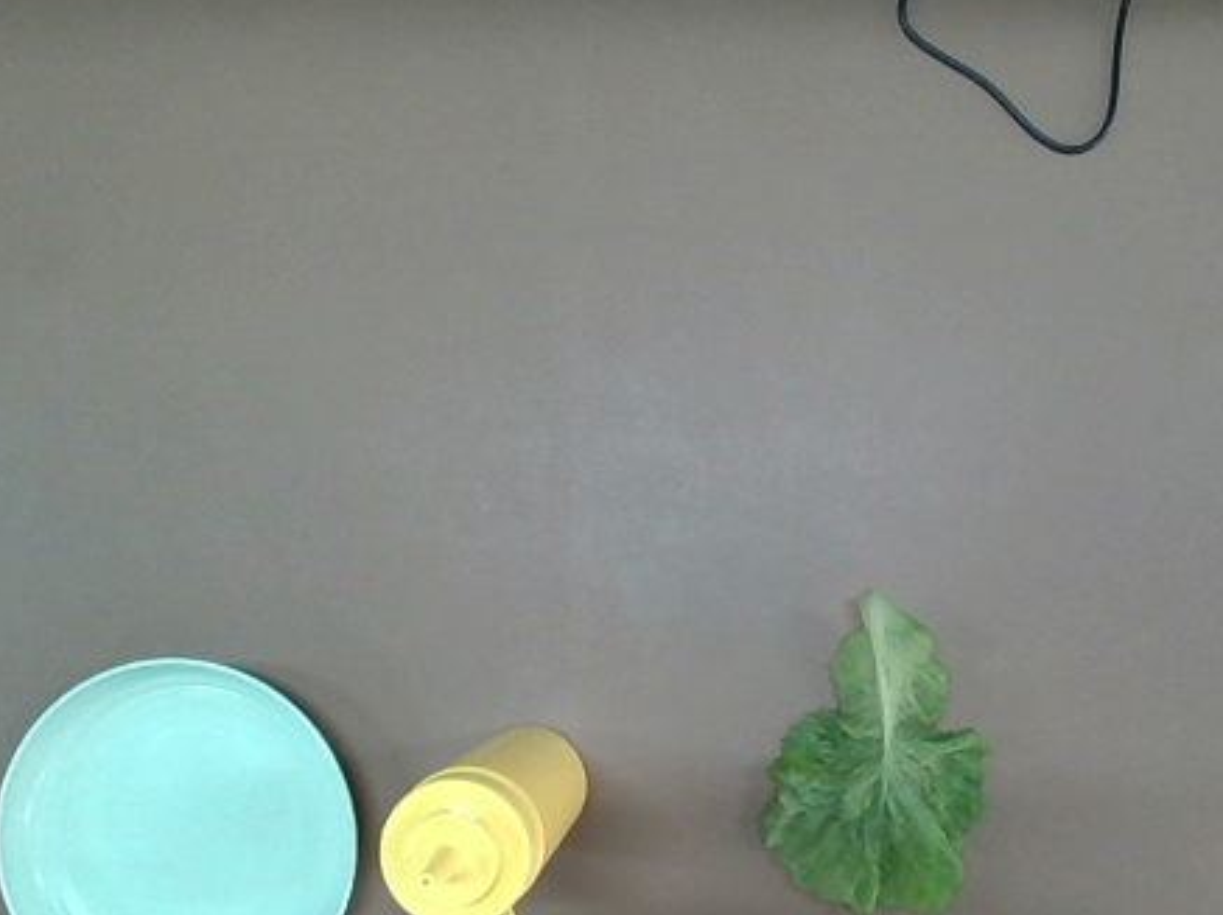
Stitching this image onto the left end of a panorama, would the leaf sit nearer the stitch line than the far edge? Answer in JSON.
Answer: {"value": "yes"}
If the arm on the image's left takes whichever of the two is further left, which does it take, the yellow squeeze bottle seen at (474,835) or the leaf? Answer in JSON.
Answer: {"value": "the yellow squeeze bottle"}
